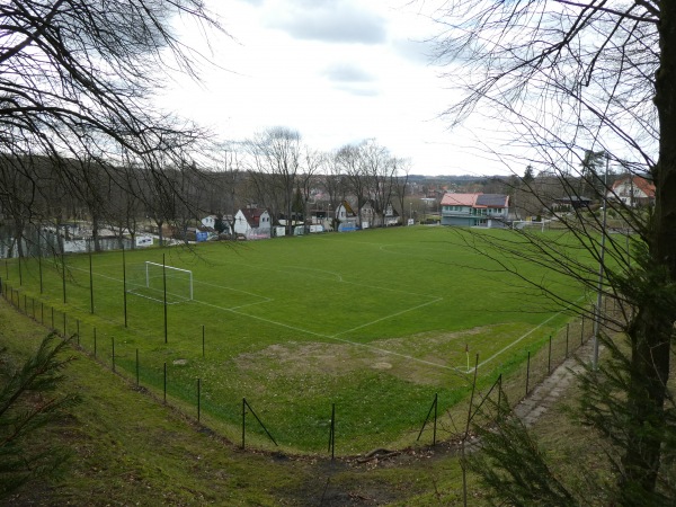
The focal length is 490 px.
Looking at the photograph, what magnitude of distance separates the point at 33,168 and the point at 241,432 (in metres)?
8.16

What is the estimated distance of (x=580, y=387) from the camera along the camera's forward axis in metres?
3.81

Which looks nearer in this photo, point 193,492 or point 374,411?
point 193,492

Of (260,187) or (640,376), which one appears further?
(260,187)

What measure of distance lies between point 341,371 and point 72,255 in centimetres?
3367

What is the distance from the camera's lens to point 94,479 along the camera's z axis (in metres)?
7.73

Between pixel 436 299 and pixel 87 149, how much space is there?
25.3 m

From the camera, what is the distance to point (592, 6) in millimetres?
3953

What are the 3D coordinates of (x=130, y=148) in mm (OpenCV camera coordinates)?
(-2720, -1378, 6387)

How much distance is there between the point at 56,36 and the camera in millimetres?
5941

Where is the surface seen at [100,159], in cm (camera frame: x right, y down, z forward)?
(-345, -137, 710)

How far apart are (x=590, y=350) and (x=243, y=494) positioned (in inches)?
557

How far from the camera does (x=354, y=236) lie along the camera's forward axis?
235 ft

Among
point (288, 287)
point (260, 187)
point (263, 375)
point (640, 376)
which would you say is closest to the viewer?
point (640, 376)

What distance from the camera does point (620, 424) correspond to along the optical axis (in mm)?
3361

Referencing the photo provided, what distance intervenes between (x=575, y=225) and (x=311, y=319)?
2191 centimetres

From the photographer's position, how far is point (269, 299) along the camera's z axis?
2967 centimetres

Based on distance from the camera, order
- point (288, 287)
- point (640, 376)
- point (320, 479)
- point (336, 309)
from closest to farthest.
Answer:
point (640, 376)
point (320, 479)
point (336, 309)
point (288, 287)

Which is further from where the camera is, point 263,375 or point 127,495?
point 263,375

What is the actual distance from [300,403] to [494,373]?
278 inches

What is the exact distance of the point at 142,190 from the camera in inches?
278

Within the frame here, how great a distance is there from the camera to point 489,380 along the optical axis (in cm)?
1658

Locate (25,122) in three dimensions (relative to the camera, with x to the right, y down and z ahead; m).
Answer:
(-4.72, -1.98, 7.37)
